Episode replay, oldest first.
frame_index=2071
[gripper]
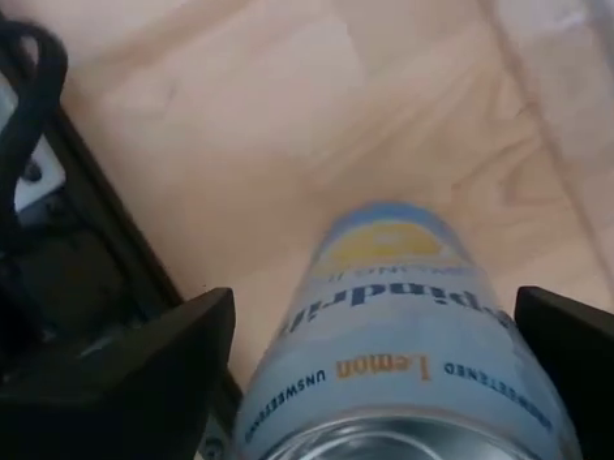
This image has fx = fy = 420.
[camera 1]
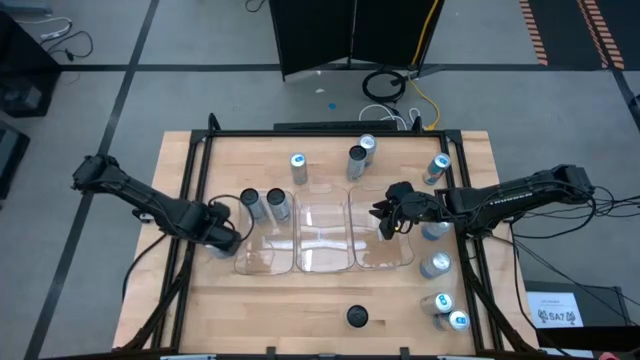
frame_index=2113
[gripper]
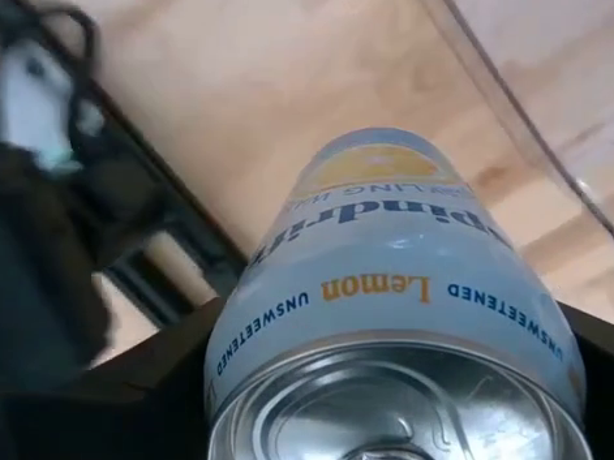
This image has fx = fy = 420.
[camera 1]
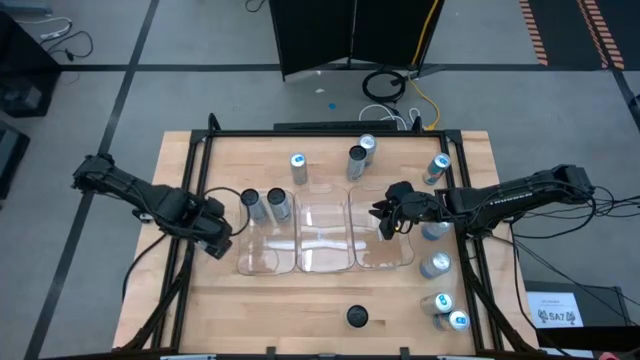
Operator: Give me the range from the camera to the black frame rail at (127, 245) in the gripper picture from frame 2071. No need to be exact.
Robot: 18 cm
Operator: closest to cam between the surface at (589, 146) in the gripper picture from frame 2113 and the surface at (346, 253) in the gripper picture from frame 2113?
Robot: The surface at (346, 253) in the gripper picture from frame 2113
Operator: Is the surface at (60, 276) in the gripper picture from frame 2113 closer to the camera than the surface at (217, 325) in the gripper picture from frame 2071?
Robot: No
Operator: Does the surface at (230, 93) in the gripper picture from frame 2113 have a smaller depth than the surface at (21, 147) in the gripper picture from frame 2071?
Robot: No
